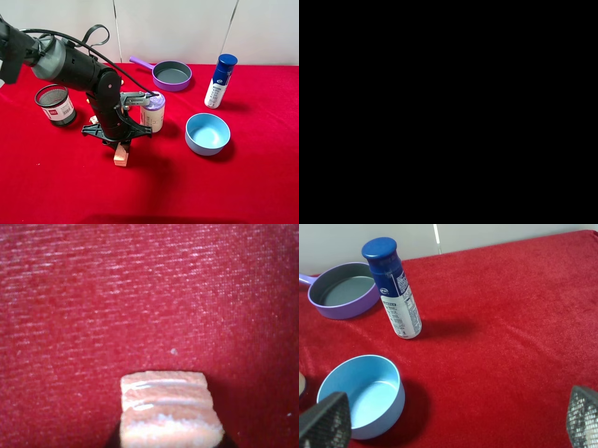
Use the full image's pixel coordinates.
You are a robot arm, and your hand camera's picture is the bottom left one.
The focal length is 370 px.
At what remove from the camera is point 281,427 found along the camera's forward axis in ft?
0.435

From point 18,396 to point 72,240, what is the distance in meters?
0.054

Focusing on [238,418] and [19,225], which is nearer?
[19,225]

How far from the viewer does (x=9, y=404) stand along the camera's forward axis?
124mm

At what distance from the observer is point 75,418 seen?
0.416 ft

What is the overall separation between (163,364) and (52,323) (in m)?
0.037

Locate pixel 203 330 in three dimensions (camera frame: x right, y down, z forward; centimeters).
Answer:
(1.8, -0.2, 11.7)

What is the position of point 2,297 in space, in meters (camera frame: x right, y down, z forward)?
(-0.043, -0.011, 0.111)

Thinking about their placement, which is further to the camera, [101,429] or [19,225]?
[101,429]

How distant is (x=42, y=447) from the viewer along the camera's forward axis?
0.430ft

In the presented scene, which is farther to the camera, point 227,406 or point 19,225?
point 227,406

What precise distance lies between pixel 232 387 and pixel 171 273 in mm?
45

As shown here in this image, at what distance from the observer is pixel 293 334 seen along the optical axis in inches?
4.69

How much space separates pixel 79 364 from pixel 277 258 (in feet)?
0.230

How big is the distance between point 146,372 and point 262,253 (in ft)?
0.169

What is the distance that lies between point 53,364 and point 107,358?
0.69 inches

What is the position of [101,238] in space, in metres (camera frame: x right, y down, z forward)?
(-0.013, -0.028, 0.106)

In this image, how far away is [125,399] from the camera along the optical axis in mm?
105

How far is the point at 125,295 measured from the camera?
0.113 metres

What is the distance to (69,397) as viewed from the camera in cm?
12.4

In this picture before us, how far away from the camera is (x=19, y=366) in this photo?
0.119 m
